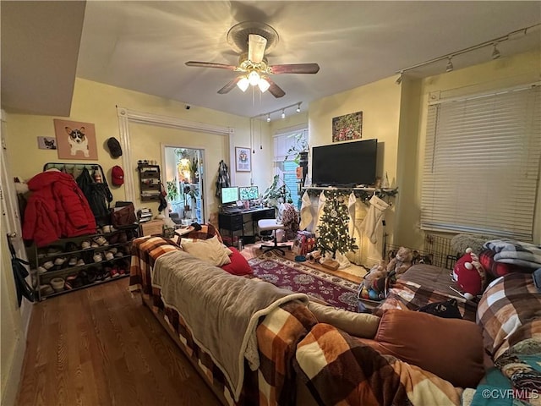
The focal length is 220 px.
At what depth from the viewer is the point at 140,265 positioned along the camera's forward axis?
219cm

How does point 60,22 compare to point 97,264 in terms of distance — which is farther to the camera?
point 97,264

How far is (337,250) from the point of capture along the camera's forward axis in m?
3.58

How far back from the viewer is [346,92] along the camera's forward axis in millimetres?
3453

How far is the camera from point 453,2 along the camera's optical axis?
1.71m

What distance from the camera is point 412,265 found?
2.58 metres

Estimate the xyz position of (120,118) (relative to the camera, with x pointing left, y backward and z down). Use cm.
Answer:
(219, -323, -123)

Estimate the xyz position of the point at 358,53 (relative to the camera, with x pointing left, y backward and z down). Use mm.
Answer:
(-964, -2416, -1628)

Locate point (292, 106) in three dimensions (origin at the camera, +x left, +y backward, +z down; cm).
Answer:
(-41, -422, -183)

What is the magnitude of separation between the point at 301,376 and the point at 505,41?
134 inches

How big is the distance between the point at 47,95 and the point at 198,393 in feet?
9.39

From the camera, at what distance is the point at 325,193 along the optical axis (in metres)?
3.75

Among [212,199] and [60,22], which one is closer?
[60,22]

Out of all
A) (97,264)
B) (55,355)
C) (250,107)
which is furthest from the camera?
(250,107)

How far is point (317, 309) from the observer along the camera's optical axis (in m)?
1.11

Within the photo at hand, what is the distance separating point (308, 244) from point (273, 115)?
285 centimetres

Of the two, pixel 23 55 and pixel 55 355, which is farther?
pixel 55 355

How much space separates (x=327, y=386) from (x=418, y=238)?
126 inches

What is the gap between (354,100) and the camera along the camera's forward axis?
337 cm

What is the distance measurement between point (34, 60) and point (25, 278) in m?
2.07

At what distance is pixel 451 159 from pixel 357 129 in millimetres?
1275

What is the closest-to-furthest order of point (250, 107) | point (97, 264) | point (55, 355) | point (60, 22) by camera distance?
point (60, 22), point (55, 355), point (97, 264), point (250, 107)

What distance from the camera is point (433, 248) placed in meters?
3.10
